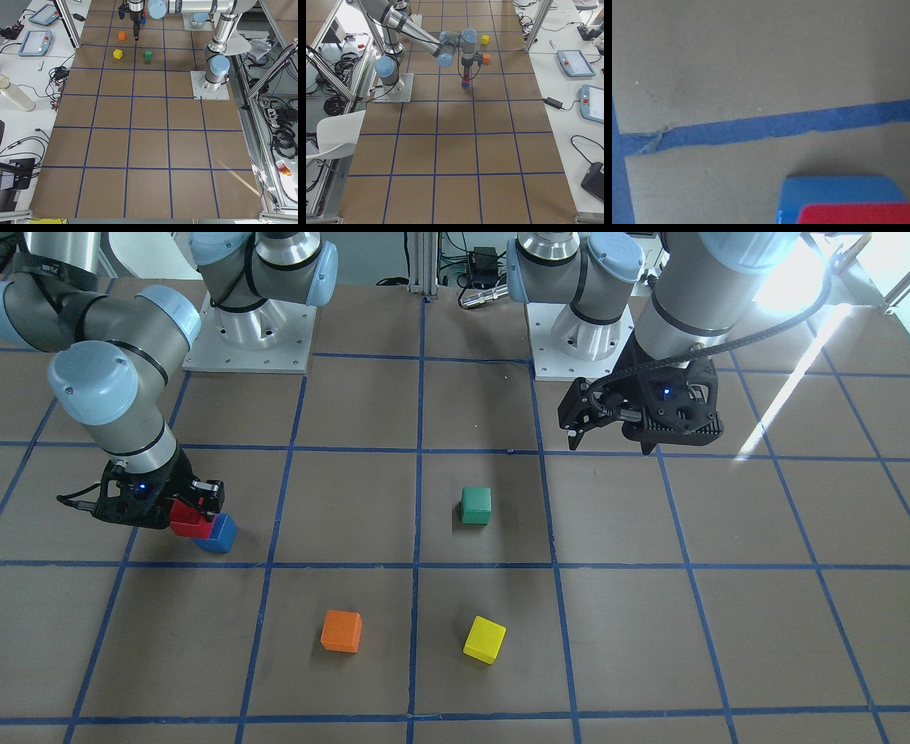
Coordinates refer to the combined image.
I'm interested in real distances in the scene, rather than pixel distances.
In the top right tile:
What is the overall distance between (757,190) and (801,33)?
71mm

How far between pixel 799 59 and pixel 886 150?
5.5cm

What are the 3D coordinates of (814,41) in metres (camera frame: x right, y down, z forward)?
(0.023, -0.030, 0.222)

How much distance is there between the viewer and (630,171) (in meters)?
0.236

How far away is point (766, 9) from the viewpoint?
0.223 m

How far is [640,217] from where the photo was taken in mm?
238

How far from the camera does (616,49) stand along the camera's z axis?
0.756 ft

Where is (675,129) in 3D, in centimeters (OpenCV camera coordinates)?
(-3.6, 0.8, 23.2)

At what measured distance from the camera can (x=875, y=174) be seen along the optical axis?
8.92 inches

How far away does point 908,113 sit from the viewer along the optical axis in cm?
22.2

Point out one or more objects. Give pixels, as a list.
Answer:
- blue block (837, 198)

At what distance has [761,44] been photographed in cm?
22.5

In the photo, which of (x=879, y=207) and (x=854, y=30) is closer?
(x=879, y=207)

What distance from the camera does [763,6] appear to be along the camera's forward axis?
0.223 metres

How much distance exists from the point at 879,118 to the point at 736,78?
0.209 ft

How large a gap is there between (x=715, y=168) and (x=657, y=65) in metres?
0.050

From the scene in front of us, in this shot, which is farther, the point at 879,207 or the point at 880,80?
the point at 880,80
